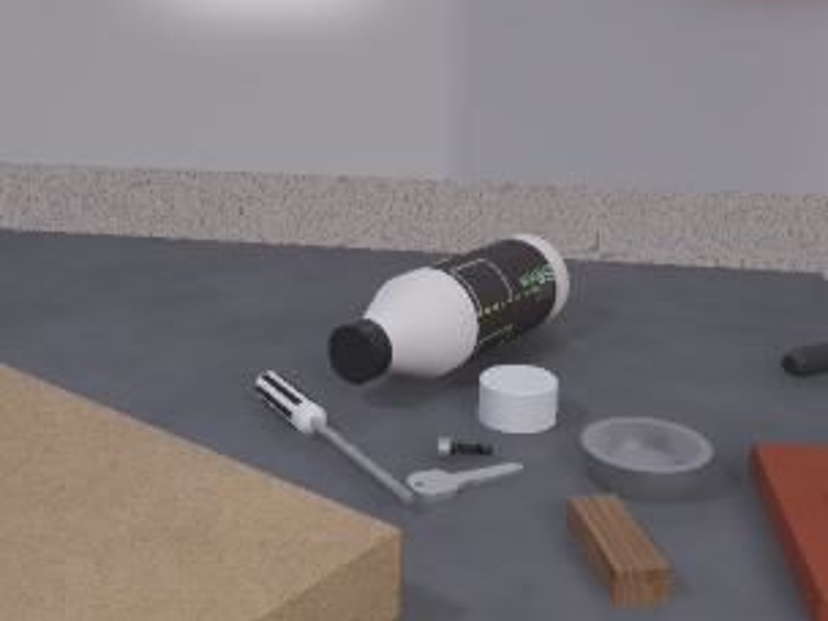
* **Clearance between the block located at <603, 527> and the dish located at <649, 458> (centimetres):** 1.7
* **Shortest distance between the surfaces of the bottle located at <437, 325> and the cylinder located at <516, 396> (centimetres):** 2.6
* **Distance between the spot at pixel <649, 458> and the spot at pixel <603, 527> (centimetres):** 8.1
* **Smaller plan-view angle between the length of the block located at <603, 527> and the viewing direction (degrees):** 9
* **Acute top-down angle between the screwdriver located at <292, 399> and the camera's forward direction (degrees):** 32
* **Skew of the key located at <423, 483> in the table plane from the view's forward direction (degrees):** 67
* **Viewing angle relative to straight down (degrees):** 73
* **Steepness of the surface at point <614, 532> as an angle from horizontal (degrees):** 1
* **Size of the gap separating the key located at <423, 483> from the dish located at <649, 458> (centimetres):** 2.5
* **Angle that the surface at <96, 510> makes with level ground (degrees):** 0
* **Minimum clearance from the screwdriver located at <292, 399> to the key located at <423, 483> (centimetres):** 0.8
